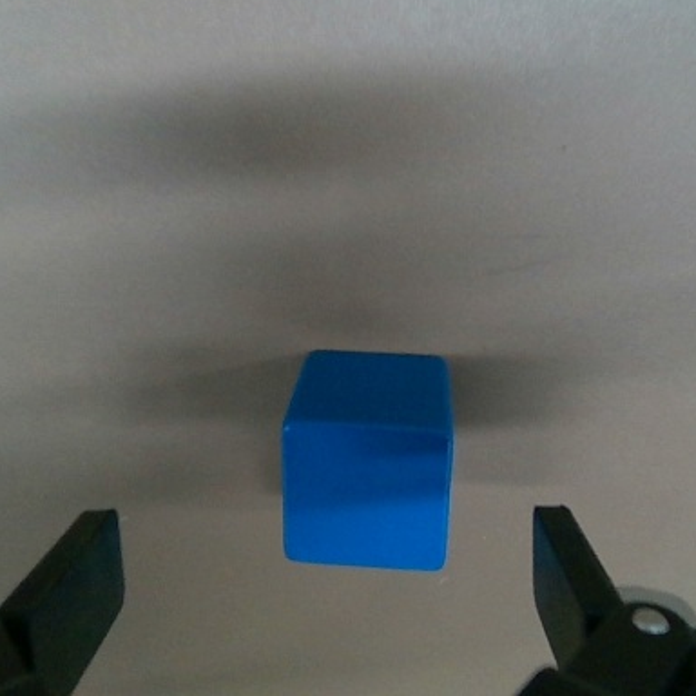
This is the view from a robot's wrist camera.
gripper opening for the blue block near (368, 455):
5 centimetres
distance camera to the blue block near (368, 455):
21 centimetres
